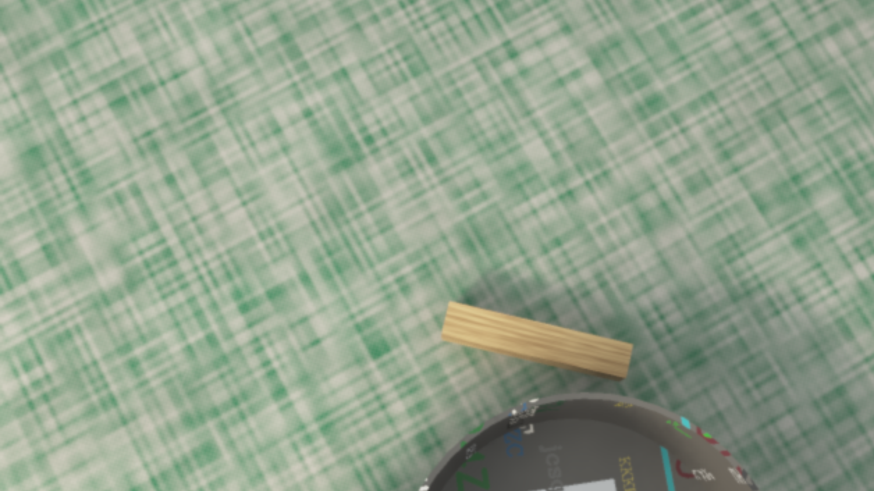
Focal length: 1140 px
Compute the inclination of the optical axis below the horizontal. 79°.
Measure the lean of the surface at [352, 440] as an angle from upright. 90°.
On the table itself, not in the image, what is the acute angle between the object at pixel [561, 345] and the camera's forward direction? 75°.
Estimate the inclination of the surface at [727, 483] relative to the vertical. 5°.
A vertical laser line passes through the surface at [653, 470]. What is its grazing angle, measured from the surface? 90°.
